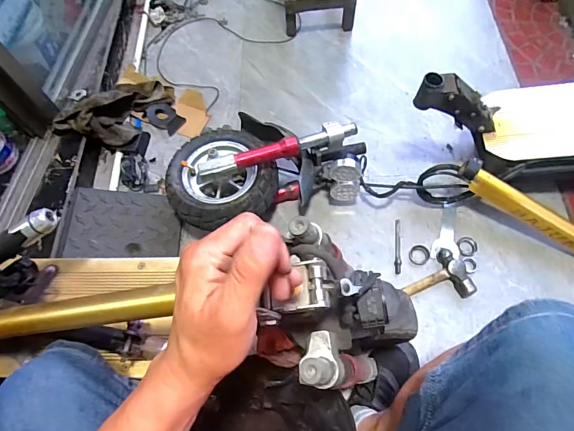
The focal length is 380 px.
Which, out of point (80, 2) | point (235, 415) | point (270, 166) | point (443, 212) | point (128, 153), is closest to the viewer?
point (235, 415)

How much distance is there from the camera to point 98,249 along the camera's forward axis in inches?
34.16

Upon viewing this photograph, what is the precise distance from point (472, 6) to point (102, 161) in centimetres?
122.5

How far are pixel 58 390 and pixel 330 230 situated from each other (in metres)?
0.650

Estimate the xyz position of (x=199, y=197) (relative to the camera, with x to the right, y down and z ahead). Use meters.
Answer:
(-0.188, -0.039, 0.815)

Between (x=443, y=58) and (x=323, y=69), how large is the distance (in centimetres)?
36.5

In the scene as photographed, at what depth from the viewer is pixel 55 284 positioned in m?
0.628

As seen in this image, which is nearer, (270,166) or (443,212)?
(270,166)

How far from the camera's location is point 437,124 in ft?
3.376

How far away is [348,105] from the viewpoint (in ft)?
3.488

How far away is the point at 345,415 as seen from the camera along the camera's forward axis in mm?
619

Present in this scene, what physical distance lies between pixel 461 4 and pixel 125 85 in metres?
1.076

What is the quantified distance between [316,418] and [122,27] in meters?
1.254

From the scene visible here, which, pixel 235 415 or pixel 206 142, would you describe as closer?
pixel 235 415

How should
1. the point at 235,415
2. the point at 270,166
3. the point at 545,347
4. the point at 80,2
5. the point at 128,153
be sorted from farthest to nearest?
the point at 80,2
the point at 128,153
the point at 270,166
the point at 235,415
the point at 545,347

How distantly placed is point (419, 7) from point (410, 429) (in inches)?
49.51

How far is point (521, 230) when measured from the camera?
0.899 meters

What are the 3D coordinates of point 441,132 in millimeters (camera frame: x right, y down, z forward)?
(412, -220, 1016)

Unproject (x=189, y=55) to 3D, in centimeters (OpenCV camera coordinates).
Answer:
(-30.6, -50.0, 119.5)

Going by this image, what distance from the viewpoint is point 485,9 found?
120.4cm

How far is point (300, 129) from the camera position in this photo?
1.035 m

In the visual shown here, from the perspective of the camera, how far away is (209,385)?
0.272m

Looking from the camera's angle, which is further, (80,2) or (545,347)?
(80,2)
